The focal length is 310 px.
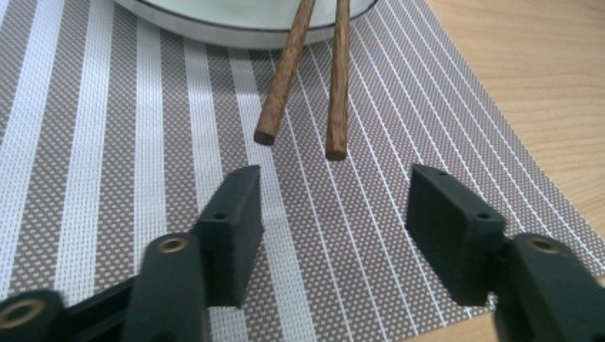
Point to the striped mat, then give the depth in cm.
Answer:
(106, 164), 12.1 cm

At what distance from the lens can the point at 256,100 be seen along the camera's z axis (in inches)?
6.10

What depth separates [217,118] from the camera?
14.4 cm

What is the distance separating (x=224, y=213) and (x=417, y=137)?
0.129 m

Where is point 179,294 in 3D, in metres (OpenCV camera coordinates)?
(-0.021, 0.021, 0.052)

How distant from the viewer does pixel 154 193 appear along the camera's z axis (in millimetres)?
120

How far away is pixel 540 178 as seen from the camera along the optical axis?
0.566 feet

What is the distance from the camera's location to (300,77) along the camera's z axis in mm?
171

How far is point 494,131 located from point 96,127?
0.685 ft

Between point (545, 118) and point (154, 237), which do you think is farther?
point (545, 118)

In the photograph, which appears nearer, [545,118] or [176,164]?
[176,164]

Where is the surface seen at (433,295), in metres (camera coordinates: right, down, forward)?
(0.052, 0.050, 0.124)

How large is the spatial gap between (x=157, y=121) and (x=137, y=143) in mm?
13

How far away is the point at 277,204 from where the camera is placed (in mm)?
129

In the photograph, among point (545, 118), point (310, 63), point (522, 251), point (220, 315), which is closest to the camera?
point (522, 251)

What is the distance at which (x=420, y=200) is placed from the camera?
0.296 ft

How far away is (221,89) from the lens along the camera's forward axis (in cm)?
15.4

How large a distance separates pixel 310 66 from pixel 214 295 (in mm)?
141
